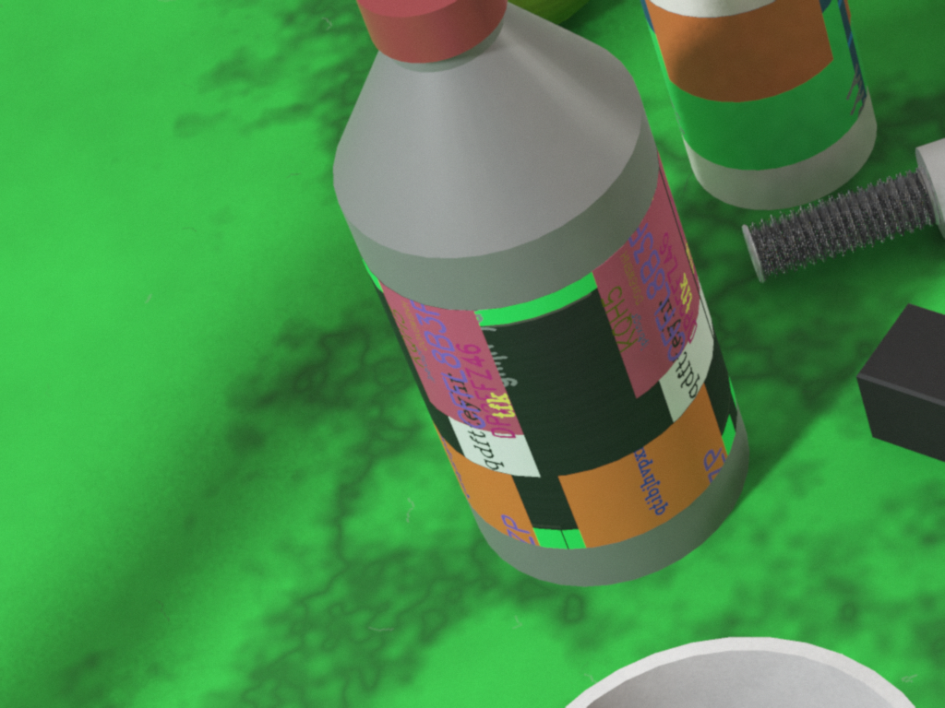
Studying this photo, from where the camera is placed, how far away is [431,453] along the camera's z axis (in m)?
0.755

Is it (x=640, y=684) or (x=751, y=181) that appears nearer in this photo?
(x=640, y=684)

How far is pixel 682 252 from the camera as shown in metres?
0.672

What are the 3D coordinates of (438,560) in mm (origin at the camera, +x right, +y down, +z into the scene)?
(-8, 50, 731)

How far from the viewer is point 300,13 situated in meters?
0.885

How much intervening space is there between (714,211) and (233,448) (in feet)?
0.460

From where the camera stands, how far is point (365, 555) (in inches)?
29.08

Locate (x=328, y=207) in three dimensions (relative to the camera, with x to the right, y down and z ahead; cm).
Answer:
(-4.0, -4.0, 82.6)

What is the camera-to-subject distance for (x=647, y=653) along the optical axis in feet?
2.282

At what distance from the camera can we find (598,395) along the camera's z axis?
0.665 m

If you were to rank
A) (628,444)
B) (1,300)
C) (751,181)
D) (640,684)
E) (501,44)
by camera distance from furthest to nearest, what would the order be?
(1,300) > (751,181) > (628,444) > (501,44) > (640,684)

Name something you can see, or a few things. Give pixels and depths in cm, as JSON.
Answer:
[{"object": "bolt", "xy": [855, 218], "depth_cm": 74.7}]

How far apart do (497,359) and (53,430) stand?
18.6 centimetres

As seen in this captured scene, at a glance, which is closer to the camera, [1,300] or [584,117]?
[584,117]

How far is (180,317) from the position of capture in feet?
2.666

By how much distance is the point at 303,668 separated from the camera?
2.363ft

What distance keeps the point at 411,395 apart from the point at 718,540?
100 millimetres

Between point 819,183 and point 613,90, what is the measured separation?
0.146 metres
